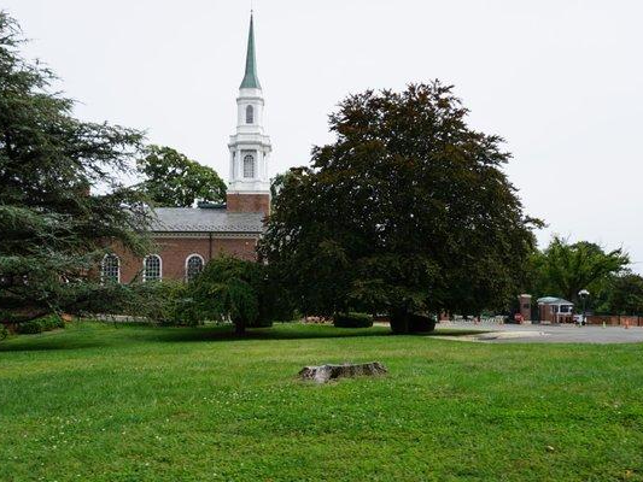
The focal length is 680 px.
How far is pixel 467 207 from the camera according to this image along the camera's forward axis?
92.7 ft

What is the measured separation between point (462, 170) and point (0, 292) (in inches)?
706

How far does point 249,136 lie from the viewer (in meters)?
54.9

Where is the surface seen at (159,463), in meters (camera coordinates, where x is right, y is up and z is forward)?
(-1.58, -2.18, 6.59)

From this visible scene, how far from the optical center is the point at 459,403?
8626mm

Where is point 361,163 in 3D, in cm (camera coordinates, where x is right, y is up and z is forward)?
(164, 321, 2790)

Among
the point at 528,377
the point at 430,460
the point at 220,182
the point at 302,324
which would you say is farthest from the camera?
the point at 220,182

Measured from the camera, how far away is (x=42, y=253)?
2166cm

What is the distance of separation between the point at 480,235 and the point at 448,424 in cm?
2128

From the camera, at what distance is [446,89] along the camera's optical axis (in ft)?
100.0

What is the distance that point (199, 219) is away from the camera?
170ft

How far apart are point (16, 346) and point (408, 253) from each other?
15.4 metres

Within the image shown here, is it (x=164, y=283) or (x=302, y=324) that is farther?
(x=302, y=324)

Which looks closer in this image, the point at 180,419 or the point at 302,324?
the point at 180,419

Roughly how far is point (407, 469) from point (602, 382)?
4742mm

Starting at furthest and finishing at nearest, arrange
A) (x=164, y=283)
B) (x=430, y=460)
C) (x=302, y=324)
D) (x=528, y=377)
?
(x=302, y=324) → (x=164, y=283) → (x=528, y=377) → (x=430, y=460)

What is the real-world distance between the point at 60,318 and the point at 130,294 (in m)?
13.8

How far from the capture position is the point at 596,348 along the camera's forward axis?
1608 cm

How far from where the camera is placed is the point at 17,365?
15.2 metres

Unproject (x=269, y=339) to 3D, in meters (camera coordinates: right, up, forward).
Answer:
(-2.05, -3.88, 26.66)

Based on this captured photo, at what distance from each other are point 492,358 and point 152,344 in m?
13.9

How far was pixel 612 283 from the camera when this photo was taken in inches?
3059
